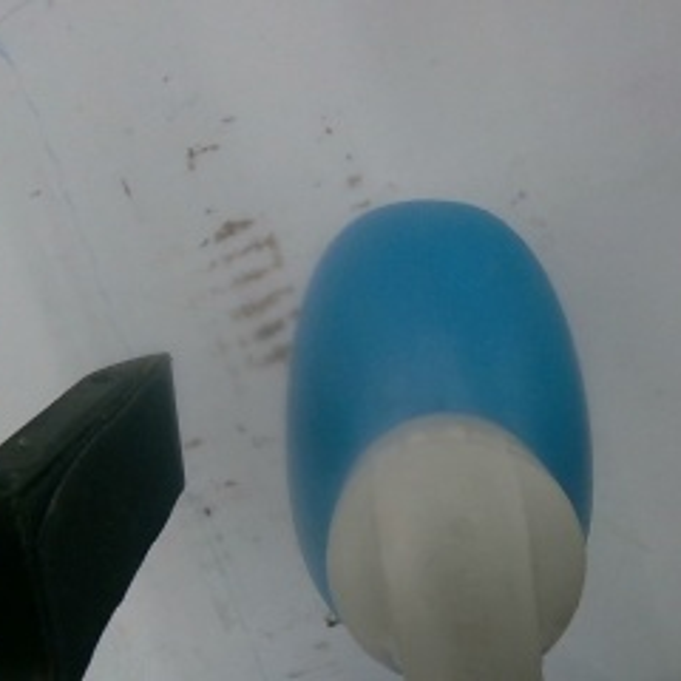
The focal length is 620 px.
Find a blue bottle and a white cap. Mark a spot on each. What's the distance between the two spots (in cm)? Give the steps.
Blue bottle: pixel (441, 438), depth ≈ 7.9 cm
White cap: pixel (455, 540), depth ≈ 7.0 cm
Gap across the image ≈ 1.0 cm
Depth gap = 7.9 - 7.0 = 0.9 cm
Distance = sqrt(gap across the image^2 + depth gap^2) = sqrt(1.0^2 + 0.9^2) = 1.3 cm
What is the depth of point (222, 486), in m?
0.275
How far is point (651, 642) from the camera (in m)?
0.279
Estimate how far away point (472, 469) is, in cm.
7.5
